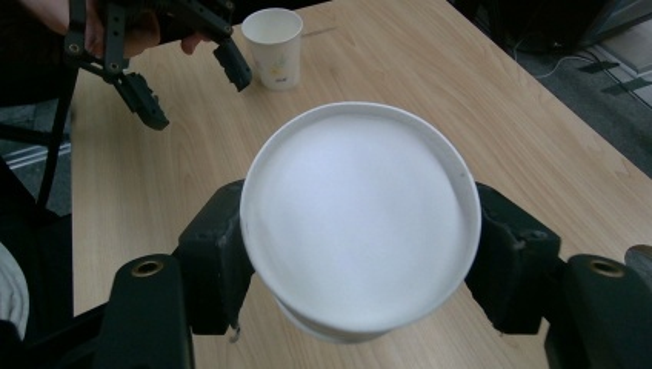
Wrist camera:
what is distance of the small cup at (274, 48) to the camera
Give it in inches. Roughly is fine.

I'd say 15 in.

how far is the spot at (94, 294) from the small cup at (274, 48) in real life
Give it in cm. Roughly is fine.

My estimate is 32 cm.

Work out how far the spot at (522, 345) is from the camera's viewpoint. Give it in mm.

283 mm from the camera.

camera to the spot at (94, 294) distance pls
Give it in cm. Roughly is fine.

That's 31 cm.

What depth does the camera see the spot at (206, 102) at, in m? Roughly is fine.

The spot at (206, 102) sits about 0.44 m away.

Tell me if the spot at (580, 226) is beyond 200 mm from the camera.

Yes

